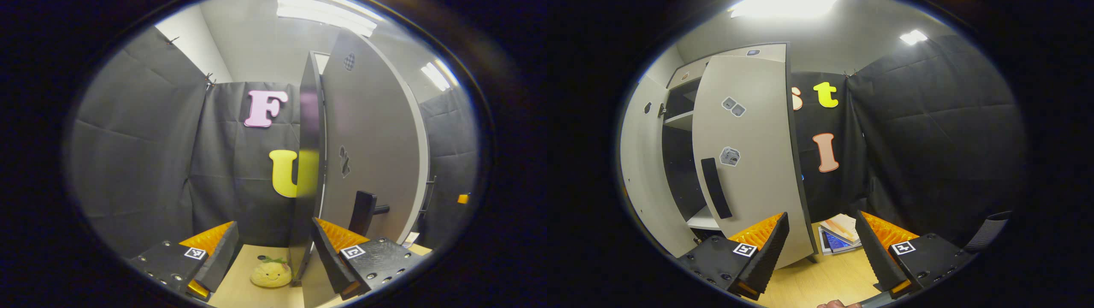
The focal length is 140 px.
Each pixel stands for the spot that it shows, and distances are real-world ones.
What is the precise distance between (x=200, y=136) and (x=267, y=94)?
0.591m

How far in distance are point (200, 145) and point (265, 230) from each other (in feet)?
2.559

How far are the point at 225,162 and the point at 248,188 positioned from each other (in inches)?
9.21

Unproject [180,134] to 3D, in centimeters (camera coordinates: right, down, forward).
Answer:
(-56.1, -14.4, 66.5)

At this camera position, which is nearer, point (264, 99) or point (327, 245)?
point (327, 245)

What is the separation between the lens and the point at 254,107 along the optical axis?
2.950 ft

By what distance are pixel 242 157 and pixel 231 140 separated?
0.467 feet

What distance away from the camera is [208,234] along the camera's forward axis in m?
0.092

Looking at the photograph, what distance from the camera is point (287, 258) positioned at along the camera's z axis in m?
0.623

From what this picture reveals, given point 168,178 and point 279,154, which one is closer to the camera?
point 168,178

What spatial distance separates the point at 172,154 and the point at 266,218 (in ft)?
2.350

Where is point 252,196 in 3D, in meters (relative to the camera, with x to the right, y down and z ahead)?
(-0.130, 0.289, 0.802)

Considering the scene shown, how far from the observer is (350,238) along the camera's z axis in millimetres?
78

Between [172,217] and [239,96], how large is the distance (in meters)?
1.025

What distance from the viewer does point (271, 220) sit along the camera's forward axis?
782 mm

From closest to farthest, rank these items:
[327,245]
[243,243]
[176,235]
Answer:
[327,245]
[176,235]
[243,243]

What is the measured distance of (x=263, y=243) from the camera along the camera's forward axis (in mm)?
763

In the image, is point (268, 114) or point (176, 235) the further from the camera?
point (268, 114)

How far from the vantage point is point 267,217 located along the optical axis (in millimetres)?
785

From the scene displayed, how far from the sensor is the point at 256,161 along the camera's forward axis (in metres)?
0.837

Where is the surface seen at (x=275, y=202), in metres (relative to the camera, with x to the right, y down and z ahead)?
(0.008, 0.330, 0.798)

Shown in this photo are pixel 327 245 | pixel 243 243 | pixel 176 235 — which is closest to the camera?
pixel 327 245

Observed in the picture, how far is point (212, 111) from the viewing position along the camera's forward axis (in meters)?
0.869
